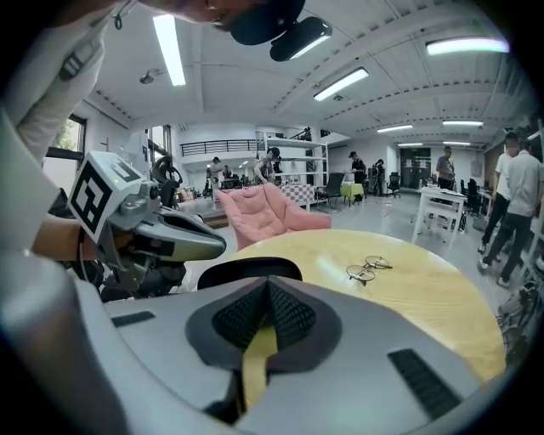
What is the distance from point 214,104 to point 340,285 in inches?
146.05

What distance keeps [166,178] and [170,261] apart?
788 mm

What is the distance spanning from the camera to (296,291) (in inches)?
3.03

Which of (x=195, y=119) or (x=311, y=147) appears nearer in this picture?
(x=195, y=119)

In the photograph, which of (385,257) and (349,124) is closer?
(385,257)

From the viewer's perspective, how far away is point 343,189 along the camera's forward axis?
323.3 cm

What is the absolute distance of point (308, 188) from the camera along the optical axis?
7.523 feet

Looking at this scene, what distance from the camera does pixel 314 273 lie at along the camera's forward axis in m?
0.243

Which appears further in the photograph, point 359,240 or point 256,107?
point 256,107

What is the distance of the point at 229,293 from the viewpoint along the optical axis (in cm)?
7.2

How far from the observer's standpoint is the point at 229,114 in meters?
2.857

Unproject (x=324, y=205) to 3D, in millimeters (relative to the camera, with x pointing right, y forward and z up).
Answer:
(1649, 3770, 309)

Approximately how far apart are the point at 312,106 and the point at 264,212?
3534 millimetres

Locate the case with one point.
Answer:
(249, 268)

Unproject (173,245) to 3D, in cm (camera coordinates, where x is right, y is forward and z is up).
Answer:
(-10.3, 11.4, -3.3)

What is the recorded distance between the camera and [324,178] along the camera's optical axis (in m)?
3.876

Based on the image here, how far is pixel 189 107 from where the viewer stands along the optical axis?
2080 millimetres

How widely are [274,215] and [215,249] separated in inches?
41.38
